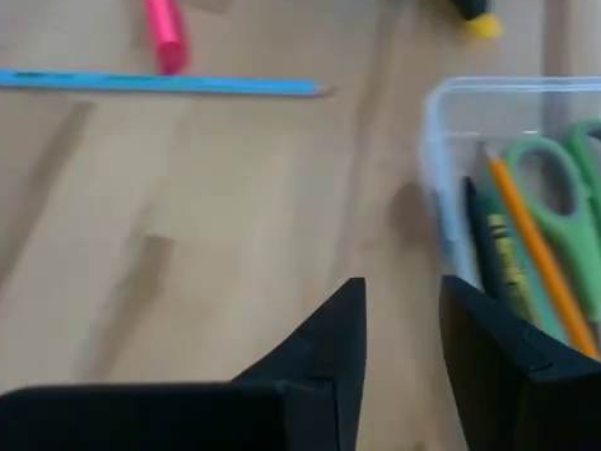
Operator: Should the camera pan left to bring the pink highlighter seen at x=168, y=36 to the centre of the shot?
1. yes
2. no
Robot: 1. yes
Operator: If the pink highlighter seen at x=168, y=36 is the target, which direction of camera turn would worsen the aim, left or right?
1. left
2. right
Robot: 2. right
